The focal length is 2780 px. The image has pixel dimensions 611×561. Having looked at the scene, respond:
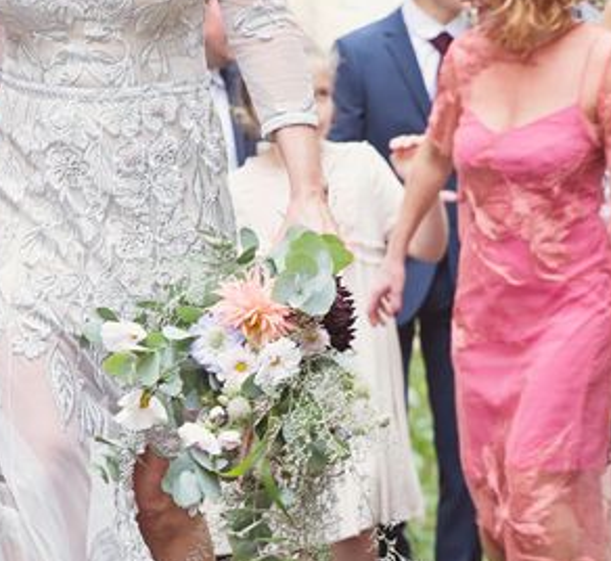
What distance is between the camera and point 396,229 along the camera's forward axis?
7229 millimetres

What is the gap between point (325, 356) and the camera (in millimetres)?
4738

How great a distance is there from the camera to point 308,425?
15.3 ft

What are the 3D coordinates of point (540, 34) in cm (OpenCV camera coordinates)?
(59, -62, 694)

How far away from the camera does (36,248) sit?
4.84 metres

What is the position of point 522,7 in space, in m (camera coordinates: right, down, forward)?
(0.54, -0.68, 6.89)

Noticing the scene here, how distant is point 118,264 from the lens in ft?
15.9

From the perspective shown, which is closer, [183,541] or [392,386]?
[183,541]

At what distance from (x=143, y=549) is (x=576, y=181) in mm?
2445

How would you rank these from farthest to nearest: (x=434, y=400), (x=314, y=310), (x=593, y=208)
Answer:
(x=434, y=400)
(x=593, y=208)
(x=314, y=310)

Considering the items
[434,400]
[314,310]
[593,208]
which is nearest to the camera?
[314,310]

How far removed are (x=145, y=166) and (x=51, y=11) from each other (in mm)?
311

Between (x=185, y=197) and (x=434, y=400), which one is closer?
(x=185, y=197)

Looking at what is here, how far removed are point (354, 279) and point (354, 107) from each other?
749mm

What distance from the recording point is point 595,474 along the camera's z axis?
697 cm

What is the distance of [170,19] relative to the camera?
4.90 meters

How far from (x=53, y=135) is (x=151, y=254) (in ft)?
0.88

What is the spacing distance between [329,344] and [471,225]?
2430mm

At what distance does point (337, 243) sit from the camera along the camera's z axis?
4722 millimetres

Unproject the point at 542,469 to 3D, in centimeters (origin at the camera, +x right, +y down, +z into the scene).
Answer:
(59, 47, 686)

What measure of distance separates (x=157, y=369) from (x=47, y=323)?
25cm

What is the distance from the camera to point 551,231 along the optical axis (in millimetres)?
6922

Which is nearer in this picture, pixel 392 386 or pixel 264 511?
pixel 264 511
